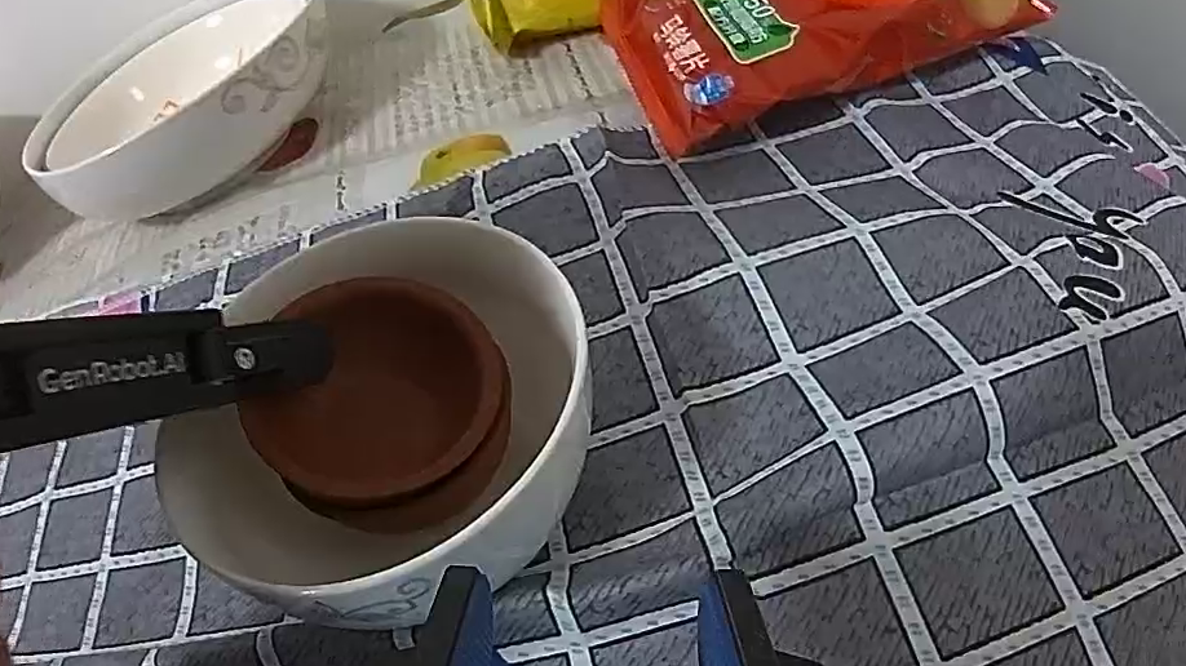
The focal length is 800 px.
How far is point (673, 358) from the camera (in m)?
0.249
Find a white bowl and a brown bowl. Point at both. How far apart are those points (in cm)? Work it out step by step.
White bowl: pixel (109, 125), depth ~ 41.5 cm
Brown bowl: pixel (410, 399), depth ~ 21.6 cm
Offset in the image plane ~ 30.7 cm
Depth offset = 41.5 - 21.6 = 19.9 cm
Total distance = sqrt(offset in the image plane**2 + depth offset**2) = sqrt(30.7**2 + 19.9**2) = 36.6 cm
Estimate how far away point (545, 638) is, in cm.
20.3
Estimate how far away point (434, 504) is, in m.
0.199
